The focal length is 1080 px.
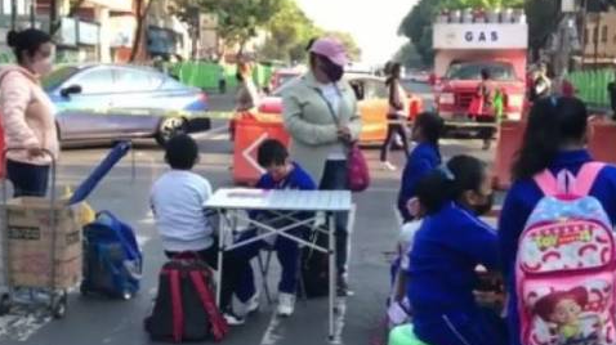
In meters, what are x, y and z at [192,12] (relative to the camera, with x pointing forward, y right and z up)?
(72.92, -7.61, 10.65)

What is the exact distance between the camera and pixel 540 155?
3.82m

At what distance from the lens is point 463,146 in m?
23.1

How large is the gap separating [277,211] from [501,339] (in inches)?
95.3

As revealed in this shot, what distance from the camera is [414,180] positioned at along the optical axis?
644 cm

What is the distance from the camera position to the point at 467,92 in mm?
24622

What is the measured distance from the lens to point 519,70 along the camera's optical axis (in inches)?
1068

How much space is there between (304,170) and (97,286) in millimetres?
1766

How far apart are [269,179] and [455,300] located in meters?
2.96

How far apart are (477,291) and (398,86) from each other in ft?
45.0

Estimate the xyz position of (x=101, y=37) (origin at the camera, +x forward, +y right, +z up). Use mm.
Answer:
(61133, -11391, 7438)

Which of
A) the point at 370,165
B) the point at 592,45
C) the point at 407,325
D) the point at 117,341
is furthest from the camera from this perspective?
the point at 592,45

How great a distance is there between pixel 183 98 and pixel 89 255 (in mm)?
13662

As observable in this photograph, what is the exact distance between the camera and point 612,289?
3.69 metres

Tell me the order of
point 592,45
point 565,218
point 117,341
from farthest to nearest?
point 592,45
point 117,341
point 565,218

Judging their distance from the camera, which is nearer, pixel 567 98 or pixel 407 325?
pixel 567 98

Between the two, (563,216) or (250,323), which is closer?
(563,216)

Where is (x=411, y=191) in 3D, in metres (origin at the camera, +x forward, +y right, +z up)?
(6.48, 0.63, -0.11)

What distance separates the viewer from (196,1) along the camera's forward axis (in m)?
73.9

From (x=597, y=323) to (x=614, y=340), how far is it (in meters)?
0.11

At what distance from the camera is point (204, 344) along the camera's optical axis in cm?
665

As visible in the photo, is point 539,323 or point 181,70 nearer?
point 539,323

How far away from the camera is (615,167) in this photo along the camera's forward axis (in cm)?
380
